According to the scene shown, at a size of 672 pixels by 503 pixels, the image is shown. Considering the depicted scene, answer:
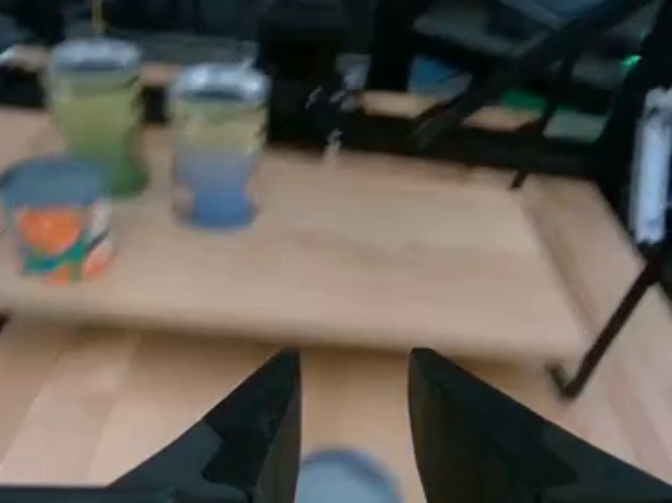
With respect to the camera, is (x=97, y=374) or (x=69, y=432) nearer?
(x=69, y=432)

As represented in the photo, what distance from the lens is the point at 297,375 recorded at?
93 mm

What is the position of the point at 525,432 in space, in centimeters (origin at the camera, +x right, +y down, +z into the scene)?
(2.4, 2.3, 7.2)

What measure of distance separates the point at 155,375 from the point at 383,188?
255mm

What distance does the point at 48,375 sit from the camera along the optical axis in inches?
13.92

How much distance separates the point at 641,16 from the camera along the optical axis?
0.575m

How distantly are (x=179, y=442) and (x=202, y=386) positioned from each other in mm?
315

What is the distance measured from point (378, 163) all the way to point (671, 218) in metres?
0.364

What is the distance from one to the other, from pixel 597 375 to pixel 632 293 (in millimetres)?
107

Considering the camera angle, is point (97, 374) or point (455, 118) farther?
point (455, 118)

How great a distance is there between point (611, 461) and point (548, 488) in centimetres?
1.2

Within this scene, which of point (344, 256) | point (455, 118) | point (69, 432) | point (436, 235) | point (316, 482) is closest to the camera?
point (316, 482)

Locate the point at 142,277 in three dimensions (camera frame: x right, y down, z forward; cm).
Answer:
(-12.9, 1.8, 37.1)

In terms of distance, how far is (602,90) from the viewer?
77.6cm

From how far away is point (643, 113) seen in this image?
2.047 ft

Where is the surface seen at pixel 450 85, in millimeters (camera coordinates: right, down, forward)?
(177, -261, 913)

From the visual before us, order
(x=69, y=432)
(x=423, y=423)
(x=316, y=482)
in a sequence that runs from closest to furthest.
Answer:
(x=423, y=423), (x=316, y=482), (x=69, y=432)

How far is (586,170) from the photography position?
677 mm

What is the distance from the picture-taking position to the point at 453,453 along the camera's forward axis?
0.082 m

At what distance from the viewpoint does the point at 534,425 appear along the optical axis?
2.91 inches

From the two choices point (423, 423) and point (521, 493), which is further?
point (423, 423)

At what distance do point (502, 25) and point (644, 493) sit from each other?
0.939 meters

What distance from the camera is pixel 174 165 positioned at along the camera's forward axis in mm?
399
